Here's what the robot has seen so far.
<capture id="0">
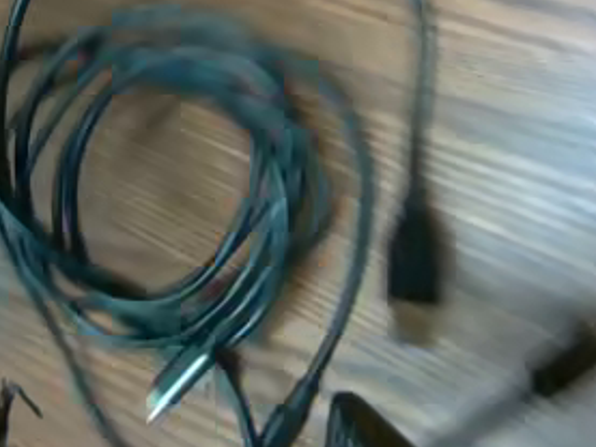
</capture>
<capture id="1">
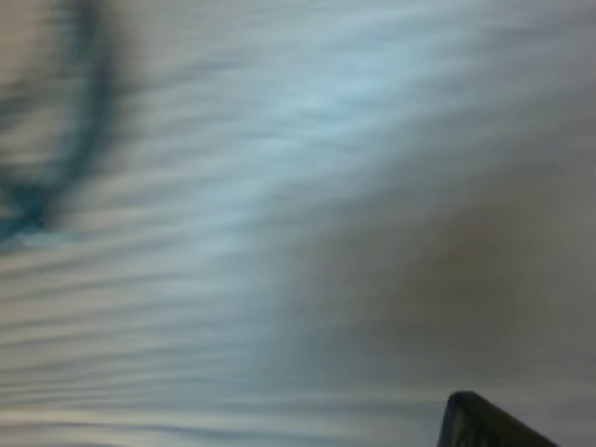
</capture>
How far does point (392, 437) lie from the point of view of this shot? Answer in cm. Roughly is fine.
24
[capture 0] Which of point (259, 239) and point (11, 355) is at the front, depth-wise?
point (259, 239)
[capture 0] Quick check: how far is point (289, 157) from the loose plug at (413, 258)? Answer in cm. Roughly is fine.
5
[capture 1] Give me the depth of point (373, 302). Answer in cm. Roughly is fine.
24
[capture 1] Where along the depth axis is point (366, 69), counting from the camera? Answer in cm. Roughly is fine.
23
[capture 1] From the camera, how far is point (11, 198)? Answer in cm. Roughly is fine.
25
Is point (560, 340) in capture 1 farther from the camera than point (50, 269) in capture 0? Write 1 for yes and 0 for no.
0
